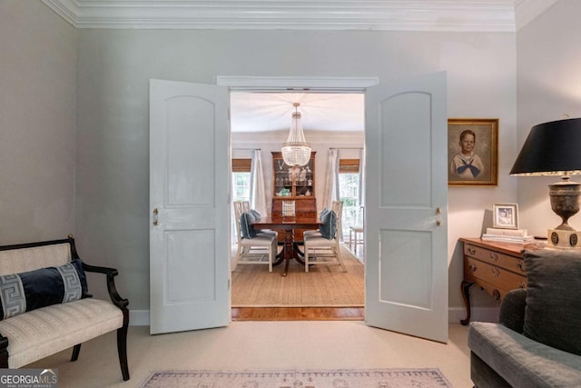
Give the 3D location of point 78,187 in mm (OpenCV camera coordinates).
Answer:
(-1953, -59, 2496)

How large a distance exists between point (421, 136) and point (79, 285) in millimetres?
2771

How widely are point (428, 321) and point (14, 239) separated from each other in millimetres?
3222

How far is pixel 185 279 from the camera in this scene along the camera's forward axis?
237 centimetres

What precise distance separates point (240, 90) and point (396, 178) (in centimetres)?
163

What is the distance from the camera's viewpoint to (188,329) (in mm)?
2354

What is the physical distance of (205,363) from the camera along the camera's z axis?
190 cm

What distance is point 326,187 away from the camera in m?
6.80

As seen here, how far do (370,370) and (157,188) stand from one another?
2.14 m

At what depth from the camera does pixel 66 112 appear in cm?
240

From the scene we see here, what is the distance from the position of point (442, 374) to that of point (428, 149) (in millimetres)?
1633

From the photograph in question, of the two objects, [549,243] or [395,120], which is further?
[395,120]

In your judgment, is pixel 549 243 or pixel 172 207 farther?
pixel 172 207

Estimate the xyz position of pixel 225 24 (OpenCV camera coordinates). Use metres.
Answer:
(-0.60, -1.55, 2.49)

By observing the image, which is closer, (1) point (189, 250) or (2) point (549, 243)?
(2) point (549, 243)

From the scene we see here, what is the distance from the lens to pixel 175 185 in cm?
235

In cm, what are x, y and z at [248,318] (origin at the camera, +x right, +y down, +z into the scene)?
(-40, 119, 258)

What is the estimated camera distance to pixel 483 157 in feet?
8.13

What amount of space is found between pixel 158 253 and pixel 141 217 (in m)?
0.43

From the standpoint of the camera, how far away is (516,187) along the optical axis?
246 cm

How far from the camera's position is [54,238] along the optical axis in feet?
7.43
